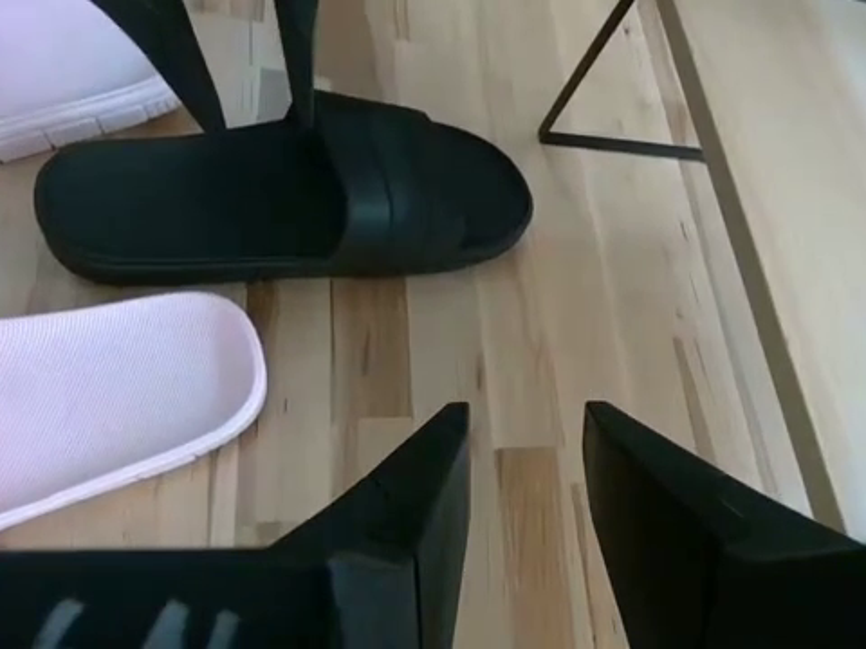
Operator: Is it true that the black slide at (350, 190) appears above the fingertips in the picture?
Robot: yes
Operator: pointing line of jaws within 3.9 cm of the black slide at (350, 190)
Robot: no
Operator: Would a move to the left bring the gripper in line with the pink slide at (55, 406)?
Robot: yes
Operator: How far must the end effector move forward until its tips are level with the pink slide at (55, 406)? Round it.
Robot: 5 in
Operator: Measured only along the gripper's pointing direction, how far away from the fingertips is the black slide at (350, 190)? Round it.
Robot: 8 in
